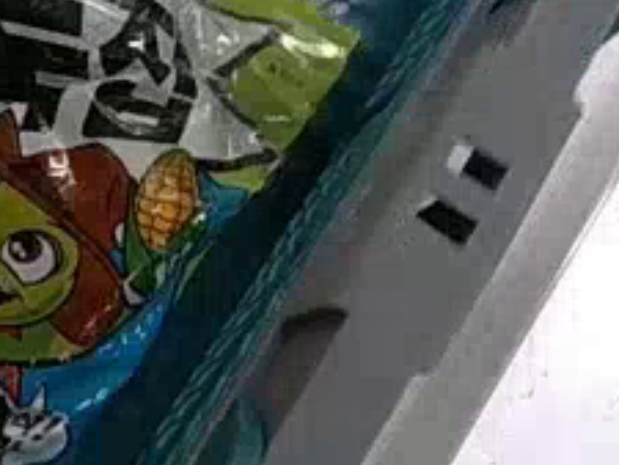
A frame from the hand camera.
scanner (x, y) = Not found.
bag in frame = Yes.
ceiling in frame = No.
